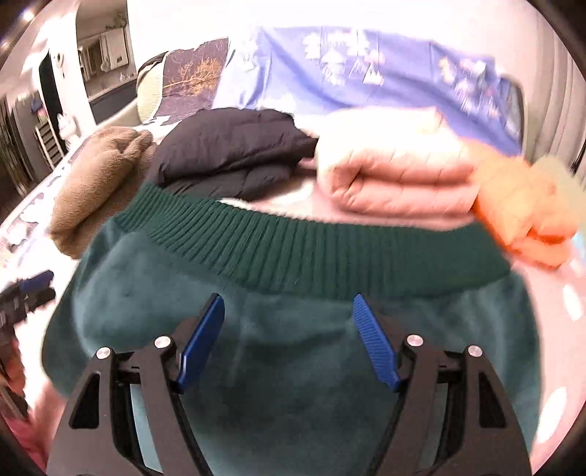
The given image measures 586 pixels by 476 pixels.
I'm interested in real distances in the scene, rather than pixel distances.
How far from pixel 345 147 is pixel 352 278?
14.5 cm

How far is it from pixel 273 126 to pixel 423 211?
228 millimetres

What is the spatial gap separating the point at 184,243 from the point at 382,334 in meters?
0.161

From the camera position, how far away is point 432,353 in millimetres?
59

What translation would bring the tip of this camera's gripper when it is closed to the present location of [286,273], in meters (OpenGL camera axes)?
(-0.004, 0.012, -0.032)

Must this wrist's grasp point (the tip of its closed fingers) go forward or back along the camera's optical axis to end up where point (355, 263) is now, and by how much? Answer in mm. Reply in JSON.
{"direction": "forward", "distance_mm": 36}

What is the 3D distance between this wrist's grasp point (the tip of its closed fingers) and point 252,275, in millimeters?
43

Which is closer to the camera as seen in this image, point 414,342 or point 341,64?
point 414,342

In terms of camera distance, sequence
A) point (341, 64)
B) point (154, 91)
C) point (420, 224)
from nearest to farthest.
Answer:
1. point (420, 224)
2. point (341, 64)
3. point (154, 91)

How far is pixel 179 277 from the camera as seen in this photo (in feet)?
0.494

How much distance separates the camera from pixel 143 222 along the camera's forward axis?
7.47 inches

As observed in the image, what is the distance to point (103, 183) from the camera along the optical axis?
0.254 m

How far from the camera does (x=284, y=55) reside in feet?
2.379

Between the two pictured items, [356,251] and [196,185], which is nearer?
[356,251]

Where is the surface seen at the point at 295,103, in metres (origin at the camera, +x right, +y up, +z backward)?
(0.018, 0.564, -0.802)

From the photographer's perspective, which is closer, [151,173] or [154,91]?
[151,173]

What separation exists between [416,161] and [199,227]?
0.784ft

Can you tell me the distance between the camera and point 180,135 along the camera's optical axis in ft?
0.835

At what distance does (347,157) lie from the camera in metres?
0.220

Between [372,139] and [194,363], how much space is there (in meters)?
0.255

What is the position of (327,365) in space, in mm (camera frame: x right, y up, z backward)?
(22, -74, -115)

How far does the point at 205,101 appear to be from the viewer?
883 millimetres

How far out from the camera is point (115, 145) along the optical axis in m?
0.290

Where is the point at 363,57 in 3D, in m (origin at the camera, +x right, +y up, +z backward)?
(0.301, 0.750, -0.650)

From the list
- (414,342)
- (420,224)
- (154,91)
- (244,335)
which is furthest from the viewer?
(154,91)

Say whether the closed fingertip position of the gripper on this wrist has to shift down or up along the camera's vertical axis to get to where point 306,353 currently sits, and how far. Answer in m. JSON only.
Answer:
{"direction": "down", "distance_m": 0.031}

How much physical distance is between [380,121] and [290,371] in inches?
11.52
